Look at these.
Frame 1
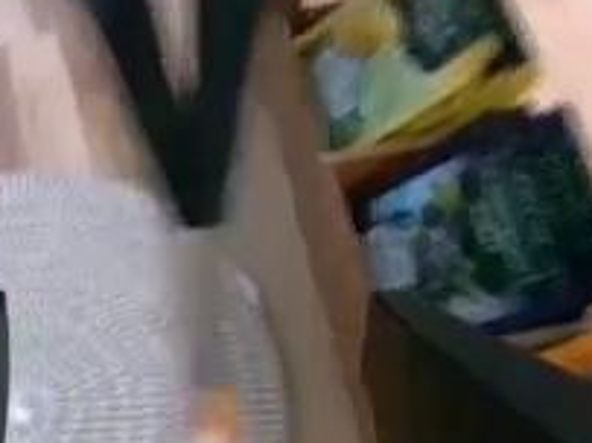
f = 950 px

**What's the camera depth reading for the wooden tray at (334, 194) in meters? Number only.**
0.341

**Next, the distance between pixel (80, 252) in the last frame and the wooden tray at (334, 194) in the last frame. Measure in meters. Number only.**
0.106

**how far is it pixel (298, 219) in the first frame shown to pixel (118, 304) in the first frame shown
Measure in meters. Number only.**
0.080

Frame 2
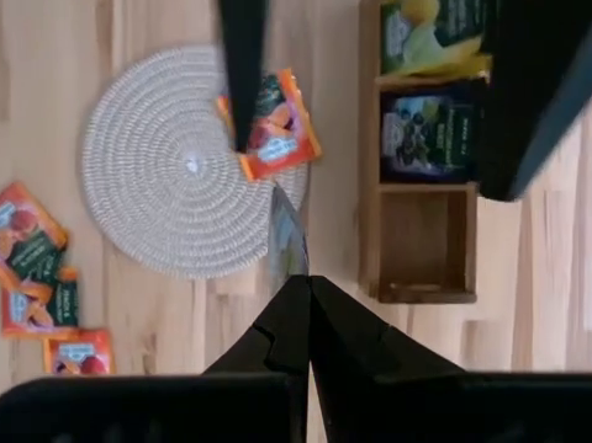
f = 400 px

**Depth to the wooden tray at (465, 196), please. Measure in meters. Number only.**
0.302

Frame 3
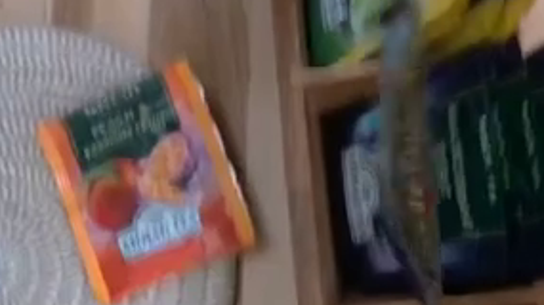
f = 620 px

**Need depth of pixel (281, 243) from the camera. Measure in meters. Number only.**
0.241

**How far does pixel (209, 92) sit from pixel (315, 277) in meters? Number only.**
0.107

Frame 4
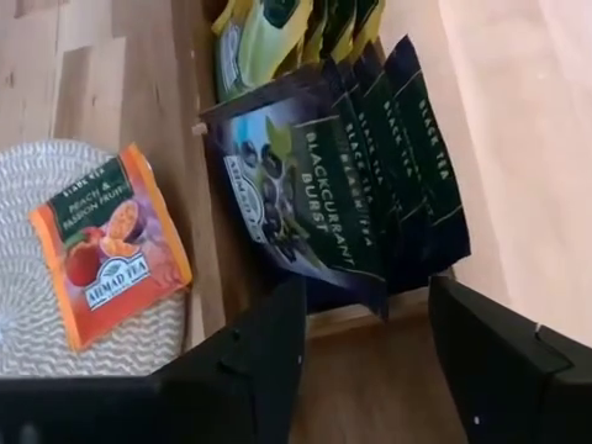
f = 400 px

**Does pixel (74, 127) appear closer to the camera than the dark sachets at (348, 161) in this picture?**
No

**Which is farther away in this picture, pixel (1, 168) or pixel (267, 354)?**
pixel (1, 168)

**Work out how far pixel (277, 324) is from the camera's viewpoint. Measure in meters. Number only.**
0.077

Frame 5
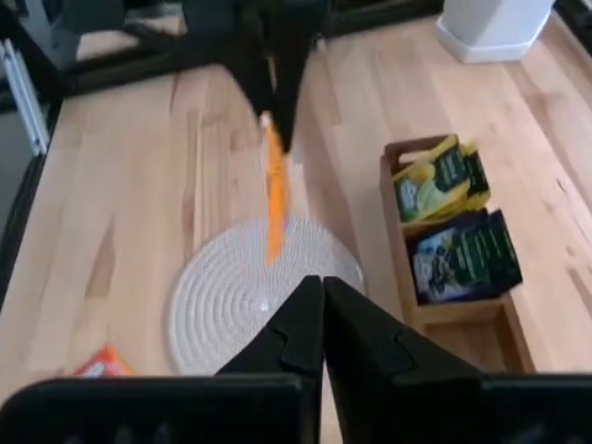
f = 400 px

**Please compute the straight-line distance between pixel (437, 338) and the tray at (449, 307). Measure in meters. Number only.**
0.043

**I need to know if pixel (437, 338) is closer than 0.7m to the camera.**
Yes

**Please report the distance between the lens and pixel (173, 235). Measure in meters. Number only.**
0.455

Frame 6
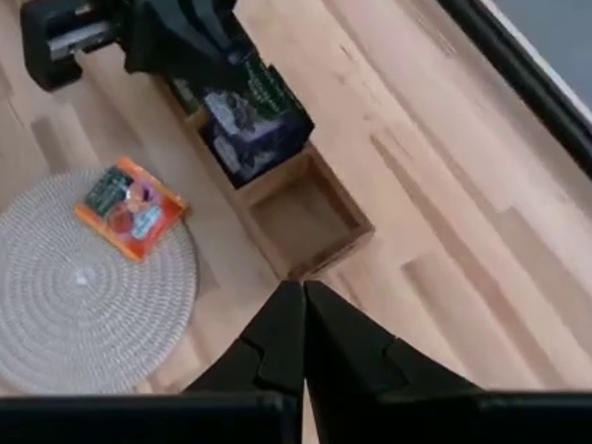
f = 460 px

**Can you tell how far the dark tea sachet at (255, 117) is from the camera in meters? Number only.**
0.336

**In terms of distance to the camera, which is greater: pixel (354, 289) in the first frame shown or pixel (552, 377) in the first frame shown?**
pixel (354, 289) in the first frame shown

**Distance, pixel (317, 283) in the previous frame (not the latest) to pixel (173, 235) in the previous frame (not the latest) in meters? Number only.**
0.384

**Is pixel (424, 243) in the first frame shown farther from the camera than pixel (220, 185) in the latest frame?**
No

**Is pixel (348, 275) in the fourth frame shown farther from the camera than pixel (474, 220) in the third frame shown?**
No

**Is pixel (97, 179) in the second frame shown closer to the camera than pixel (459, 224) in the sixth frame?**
Yes

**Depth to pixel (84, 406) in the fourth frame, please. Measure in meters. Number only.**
0.036

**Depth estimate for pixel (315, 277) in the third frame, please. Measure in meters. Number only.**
0.188

